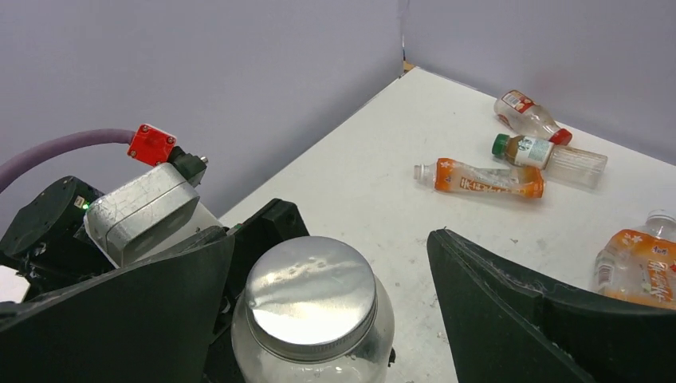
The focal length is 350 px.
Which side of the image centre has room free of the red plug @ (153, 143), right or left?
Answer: right
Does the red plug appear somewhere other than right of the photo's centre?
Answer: yes
